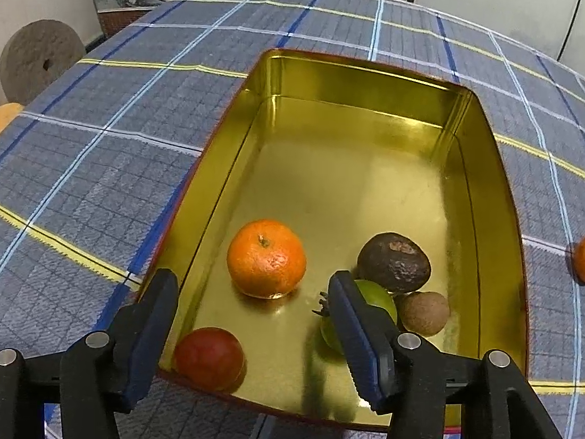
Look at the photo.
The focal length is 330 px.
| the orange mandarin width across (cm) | 3.8 |
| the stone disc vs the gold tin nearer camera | gold tin |
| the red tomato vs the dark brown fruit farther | dark brown fruit |
